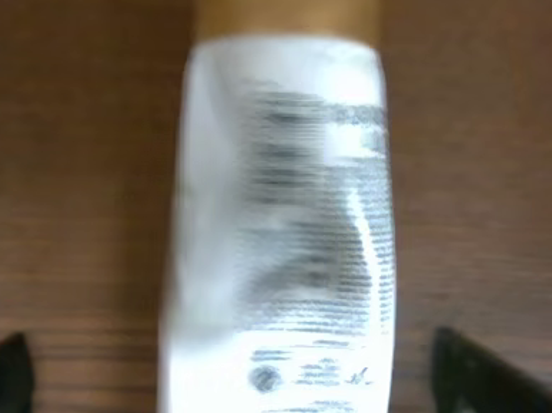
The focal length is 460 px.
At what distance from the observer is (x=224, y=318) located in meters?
0.115

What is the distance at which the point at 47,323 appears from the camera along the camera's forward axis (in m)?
0.143

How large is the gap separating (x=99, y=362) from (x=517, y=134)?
0.520ft

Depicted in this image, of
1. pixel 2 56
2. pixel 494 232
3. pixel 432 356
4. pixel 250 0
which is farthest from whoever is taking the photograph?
pixel 494 232

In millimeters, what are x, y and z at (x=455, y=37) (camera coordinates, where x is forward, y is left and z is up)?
(158, -60, 57)

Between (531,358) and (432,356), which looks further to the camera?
(531,358)

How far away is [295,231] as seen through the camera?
0.110 meters

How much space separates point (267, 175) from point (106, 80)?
0.069m

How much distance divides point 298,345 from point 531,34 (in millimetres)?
131

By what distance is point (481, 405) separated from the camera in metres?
0.073

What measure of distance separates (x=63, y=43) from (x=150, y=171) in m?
0.049

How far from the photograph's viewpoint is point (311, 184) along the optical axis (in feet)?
0.352

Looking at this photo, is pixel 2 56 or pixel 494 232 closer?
pixel 2 56

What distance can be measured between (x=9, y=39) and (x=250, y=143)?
90 mm

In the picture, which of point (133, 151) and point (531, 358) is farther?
point (531, 358)

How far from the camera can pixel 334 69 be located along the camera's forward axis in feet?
0.339

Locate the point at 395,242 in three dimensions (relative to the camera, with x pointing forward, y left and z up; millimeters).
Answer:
(160, -40, -12)

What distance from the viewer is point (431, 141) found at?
0.522 ft

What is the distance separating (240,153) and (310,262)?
0.031 m

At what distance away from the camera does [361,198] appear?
0.109m

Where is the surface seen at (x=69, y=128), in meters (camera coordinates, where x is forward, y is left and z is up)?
(0.140, 0.065, 0.025)

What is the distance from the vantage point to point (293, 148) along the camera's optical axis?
0.349 feet

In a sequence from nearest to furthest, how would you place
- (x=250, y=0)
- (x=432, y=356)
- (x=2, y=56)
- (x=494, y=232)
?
(x=432, y=356) < (x=250, y=0) < (x=2, y=56) < (x=494, y=232)
